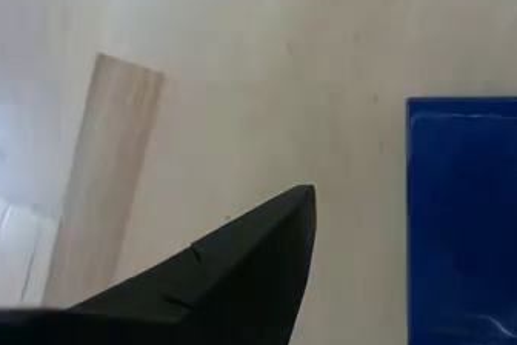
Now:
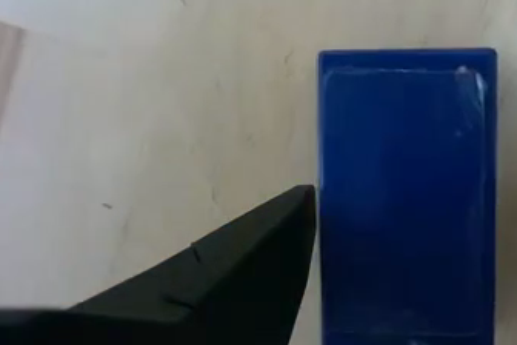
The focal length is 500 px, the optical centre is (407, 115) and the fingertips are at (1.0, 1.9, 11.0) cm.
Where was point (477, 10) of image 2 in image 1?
out of view
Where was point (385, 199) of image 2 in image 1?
[459, 222]
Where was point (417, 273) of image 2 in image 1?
[485, 283]
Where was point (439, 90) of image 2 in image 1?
[508, 132]
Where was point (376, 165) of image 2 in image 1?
[453, 194]
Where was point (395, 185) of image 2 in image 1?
[468, 210]
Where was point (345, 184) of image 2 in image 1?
[425, 208]
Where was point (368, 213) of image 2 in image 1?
[444, 233]
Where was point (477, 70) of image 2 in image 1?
out of view
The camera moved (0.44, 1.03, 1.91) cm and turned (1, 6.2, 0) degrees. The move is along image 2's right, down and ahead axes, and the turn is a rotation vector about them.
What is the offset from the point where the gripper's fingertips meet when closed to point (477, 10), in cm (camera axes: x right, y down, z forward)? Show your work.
Match in image 1: out of view, so can't triangulate
Estimated depth ≈ 10.7 cm
Right of the camera = (x - centre x) * depth / focal length = (477 - 407) * 10.7 / 500 = 1.5 cm
Down from the camera = (y - centre y) * depth / focal length = (10 - 115) * 10.7 / 500 = -2.2 cm
Offset = (right, down, depth) - fingertips = (1.5, -2.2, 10.7) - (1.0, 1.9, 11.0) = (0.5, -4.1, -0.3) cm
Is that point where the fingertips would close? no
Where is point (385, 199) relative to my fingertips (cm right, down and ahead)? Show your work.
Match in image 1: (459, 222)
Lens distortion: small
With the camera's turn undone = (459, 222) rotated by (-1, -6.2, 0) degrees = (405, 231)
Shift in y = 231 - 199 = 32 px
Pixels from centre = 231 - 115 = 116 px
Depth = (focal length * move down - pixels from centre * move ahead) / shift = (500 * 1.03 - 116 * 1.91) / 32 = (515 - 221.56) / 32 = 293.44 / 32 = 9.2 cm
Right of the camera = (x - centre x) * depth / focal length = (385 - 407) * 9.2 / 500 = -0.4 cm
Down from the camera = (y - centre y) * depth / focal length = (199 - 115) * 9.2 / 500 = 1.5 cm
Offset = (right, down, depth) - fingertips = (-0.4, 1.5, 9.2) - (1.0, 1.9, 11.0) = (-1.4, -0.4, -1.8) cm
Is that point where the fingertips would close? yes
